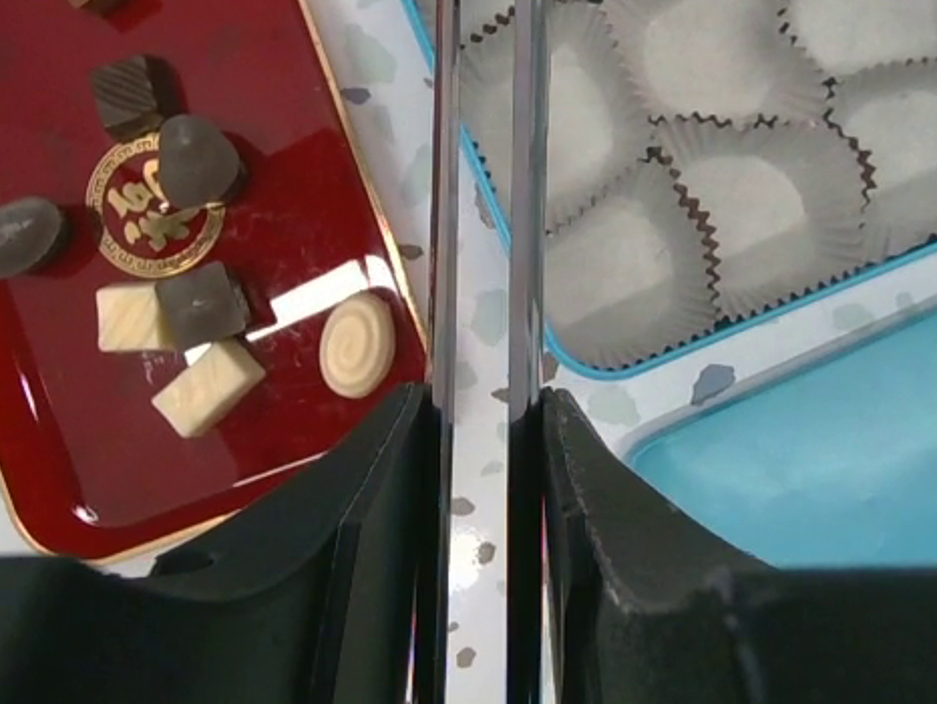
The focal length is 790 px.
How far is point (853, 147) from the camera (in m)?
0.259
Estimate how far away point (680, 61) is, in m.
0.280
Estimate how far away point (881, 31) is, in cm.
28.0
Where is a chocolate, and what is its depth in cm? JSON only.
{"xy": [23, 232], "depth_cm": 28.1}
